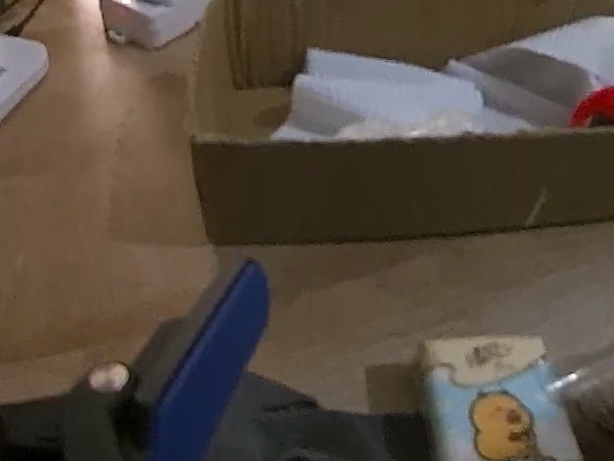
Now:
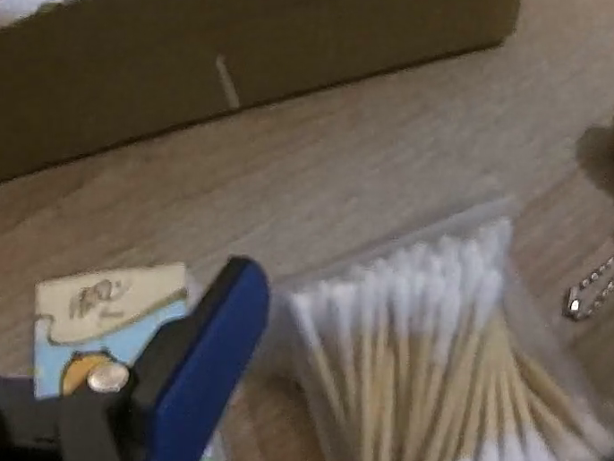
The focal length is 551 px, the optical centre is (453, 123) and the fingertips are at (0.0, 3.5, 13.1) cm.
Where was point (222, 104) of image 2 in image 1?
[514, 222]
